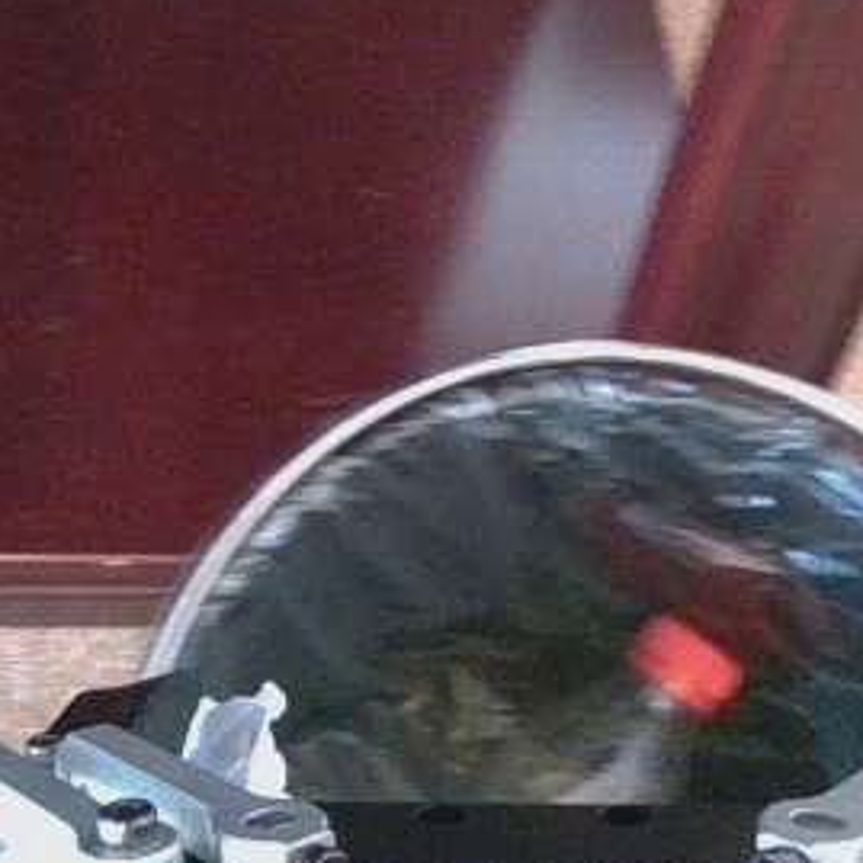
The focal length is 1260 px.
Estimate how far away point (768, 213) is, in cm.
36.8
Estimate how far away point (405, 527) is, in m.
0.338
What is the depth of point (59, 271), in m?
0.512
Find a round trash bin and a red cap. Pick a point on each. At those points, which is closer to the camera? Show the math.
Round trash bin: pixel (393, 444), depth ≈ 29.0 cm
Red cap: pixel (688, 659), depth ≈ 41.2 cm
Depths: 29.0 < 41.2
Closer to the camera: round trash bin
